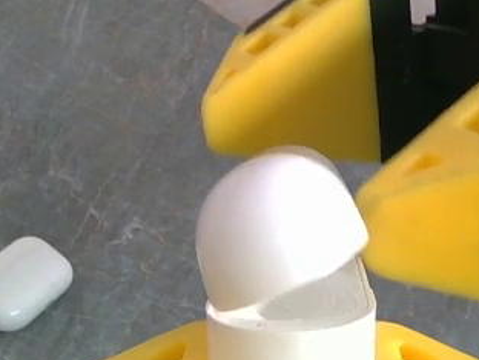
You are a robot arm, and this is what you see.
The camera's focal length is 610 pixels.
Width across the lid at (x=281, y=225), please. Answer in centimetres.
roughly 2.0 cm
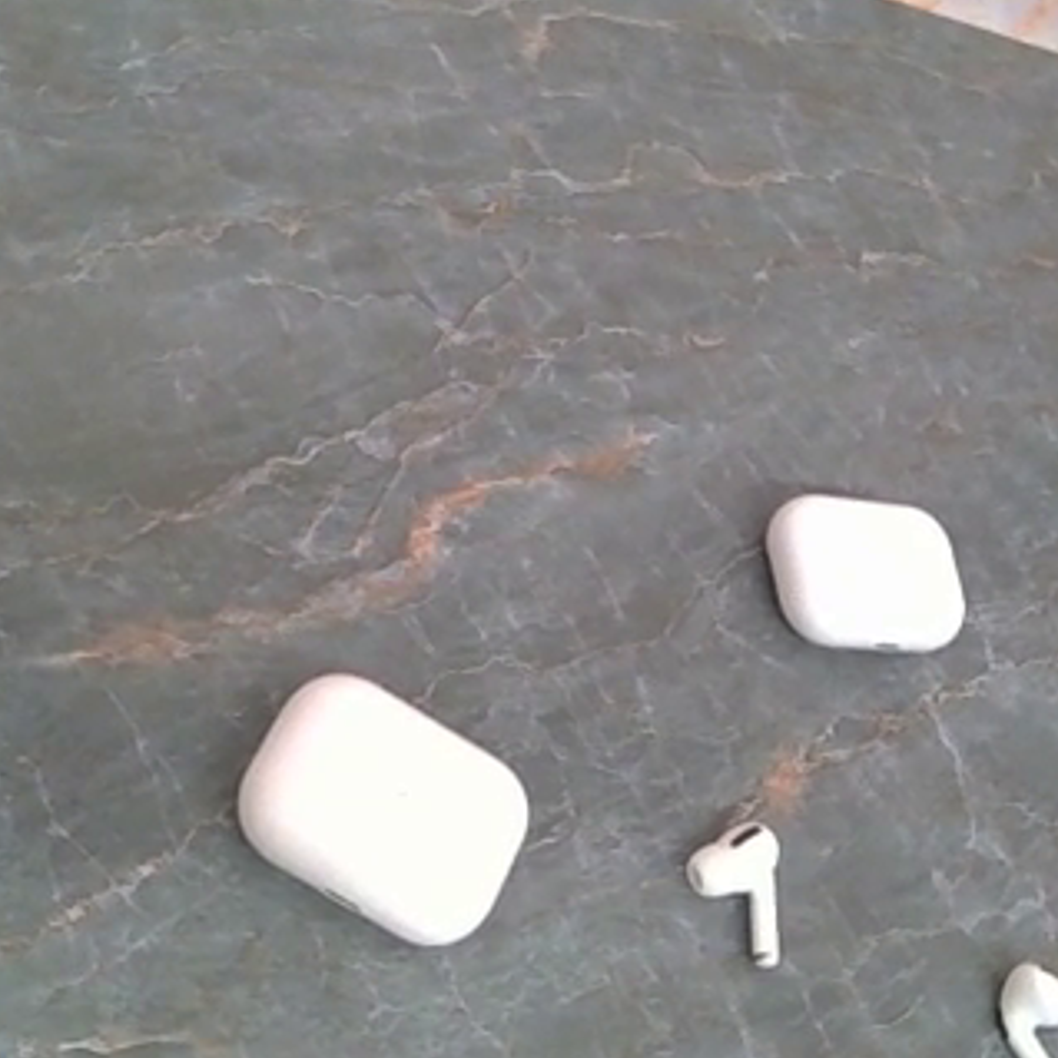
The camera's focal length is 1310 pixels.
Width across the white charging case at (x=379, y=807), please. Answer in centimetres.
roughly 5.8 cm
